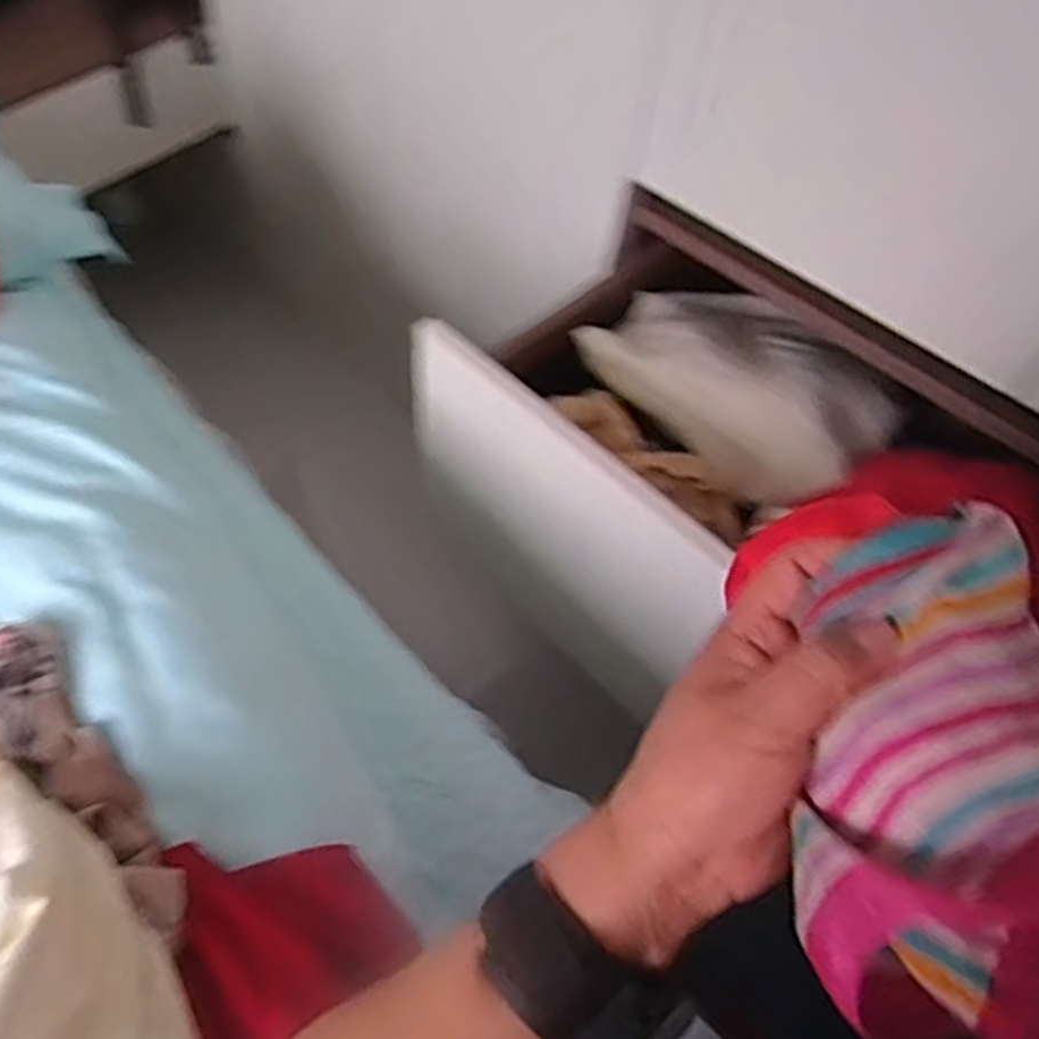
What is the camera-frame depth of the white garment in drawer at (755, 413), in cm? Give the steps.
Opposite edges: (635, 293), (849, 475)
True size parallel to the image plane ≈ 28.6 cm
Size in pixels = √((849 - 635)² + (475 - 293)²) = 281 px
Focal length ≈ 870 px
Depth = focal length · true size / size in pixels = 870 · 28.6 / 281 = 88.5 cm
